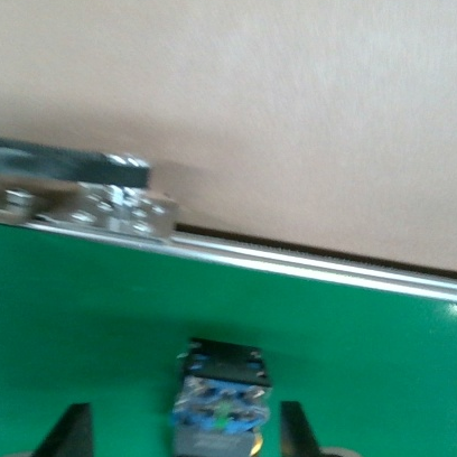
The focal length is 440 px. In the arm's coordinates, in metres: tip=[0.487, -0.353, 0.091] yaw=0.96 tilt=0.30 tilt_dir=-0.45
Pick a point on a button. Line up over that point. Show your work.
Button: at (221, 403)
Where the gripper would land: (186, 410)
Error right in the picture: about 0.013 m
Error up in the picture: about 0.002 m
Picture right, in the arm's axes = (cos(yaw), sin(yaw)) = (cos(0.96), sin(0.96)) = (0.574, 0.819)
Picture up, in the arm's axes = (-sin(yaw), cos(yaw)) = (-0.819, 0.574)
Move = error right * picture right + error up * picture up = 0.013 * (0.574, 0.819) + 0.002 * (-0.819, 0.574) = (0.006, 0.012) m
Target = tip + move = (0.487, -0.353) + (0.006, 0.012) = (0.493, -0.341) m
Distance to move = sqrt(0.006^2 + 0.012^2) = 0.013 m
Lined up to begin with (within 0.02 m)? 0.013 < 0.02, so yes
